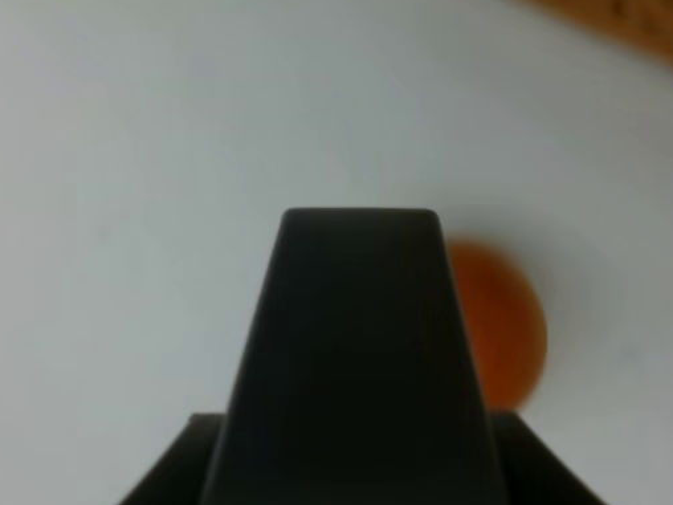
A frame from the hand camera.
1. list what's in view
A black gripper, a rounded orange object partly behind it, a pale surface and a bit of something orange-brown in the top right corner.
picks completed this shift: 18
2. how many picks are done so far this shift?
18 picks
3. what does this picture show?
A blurry wrist-camera view of a dark gripper over a pale surface, partly covering a rounded orange object.
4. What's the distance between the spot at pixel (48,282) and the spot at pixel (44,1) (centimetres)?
11.5 cm
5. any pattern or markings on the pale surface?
No clear pattern or markings, it looks plain apart from some soft shading.
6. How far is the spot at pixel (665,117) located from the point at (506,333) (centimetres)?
11.1 cm
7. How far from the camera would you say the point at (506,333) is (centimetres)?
28.3 cm
